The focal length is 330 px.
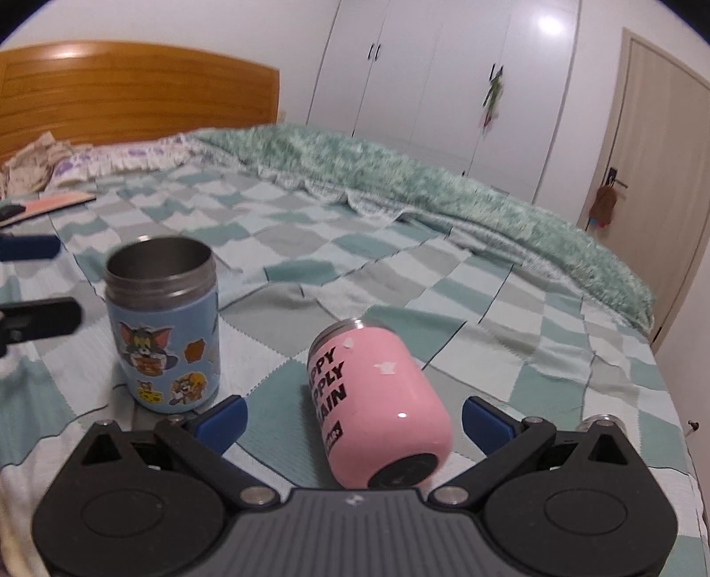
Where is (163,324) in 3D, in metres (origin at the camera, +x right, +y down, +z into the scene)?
(-0.114, 0.002, 0.172)

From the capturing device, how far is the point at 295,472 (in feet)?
0.674

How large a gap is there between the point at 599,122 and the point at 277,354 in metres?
2.160

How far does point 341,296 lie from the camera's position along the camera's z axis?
0.434 meters

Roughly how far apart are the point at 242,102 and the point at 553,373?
2032 mm

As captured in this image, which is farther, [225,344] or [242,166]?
[242,166]

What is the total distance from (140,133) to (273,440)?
1.630 meters

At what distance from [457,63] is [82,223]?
85.29 inches

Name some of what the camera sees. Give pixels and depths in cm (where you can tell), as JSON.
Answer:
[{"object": "checkered bedspread", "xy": [400, 275], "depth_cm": 54.9}, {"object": "wooden headboard", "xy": [133, 93], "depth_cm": 96.7}, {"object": "pink cup", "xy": [377, 404], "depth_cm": 18.4}, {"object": "phone", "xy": [10, 211]}]

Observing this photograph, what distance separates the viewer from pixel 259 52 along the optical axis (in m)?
1.505

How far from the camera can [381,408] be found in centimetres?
18.2

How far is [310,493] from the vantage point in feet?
0.186

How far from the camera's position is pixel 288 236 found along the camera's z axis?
57.3 centimetres

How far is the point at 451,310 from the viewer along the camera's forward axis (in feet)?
1.580

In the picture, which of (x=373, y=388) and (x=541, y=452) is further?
(x=373, y=388)

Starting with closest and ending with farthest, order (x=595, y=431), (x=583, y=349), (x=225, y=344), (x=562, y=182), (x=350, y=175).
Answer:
1. (x=595, y=431)
2. (x=225, y=344)
3. (x=583, y=349)
4. (x=350, y=175)
5. (x=562, y=182)

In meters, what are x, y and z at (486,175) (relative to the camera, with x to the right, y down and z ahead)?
(0.796, -0.890, 1.785)

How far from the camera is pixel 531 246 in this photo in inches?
29.80
